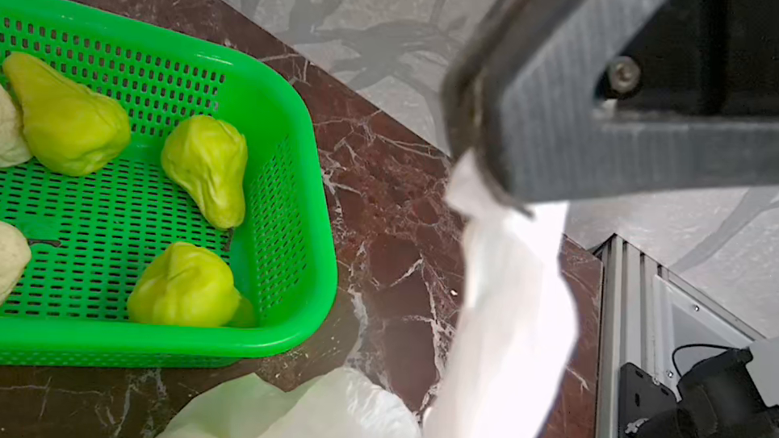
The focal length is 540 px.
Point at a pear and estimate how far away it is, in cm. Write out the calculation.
Pixel: (76, 126)
Endpoints: (36, 157), (76, 83)
Size in pixels = sqrt((76 - 36)**2 + (157 - 83)**2) = 84 px
Physical size ~ 5.8 cm
Distance from the camera = focal length * physical size / size in pixels = 540 * 5.8 / 84 = 37.3 cm
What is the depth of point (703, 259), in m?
0.746
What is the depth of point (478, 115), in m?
0.065
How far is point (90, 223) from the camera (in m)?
0.416
